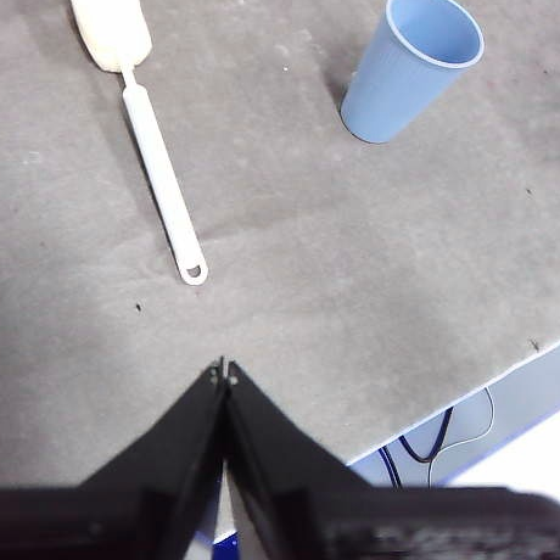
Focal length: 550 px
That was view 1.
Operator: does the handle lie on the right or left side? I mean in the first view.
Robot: left
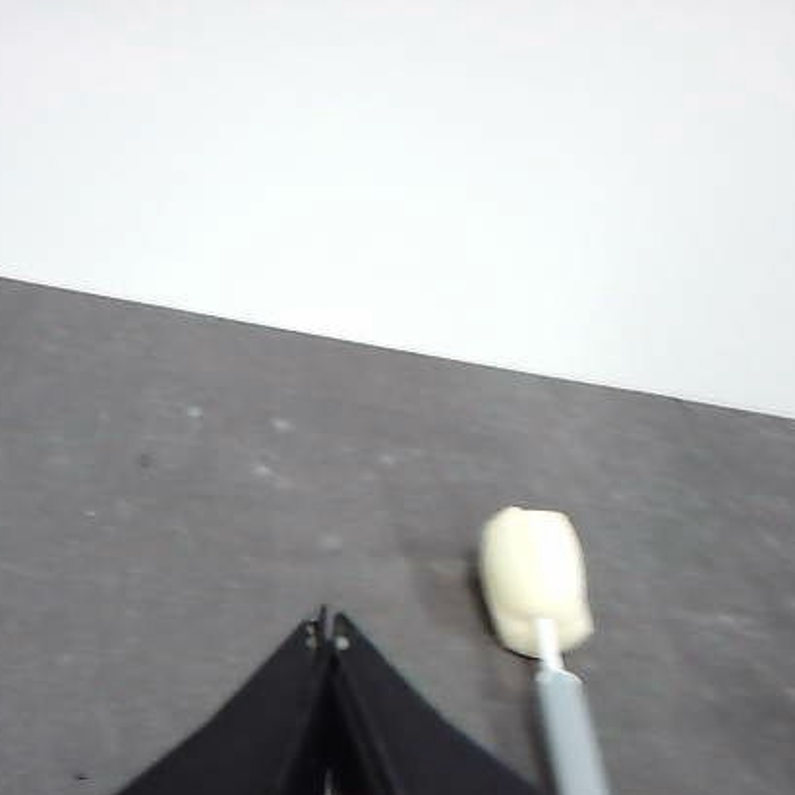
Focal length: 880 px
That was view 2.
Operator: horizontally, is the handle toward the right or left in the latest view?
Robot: right
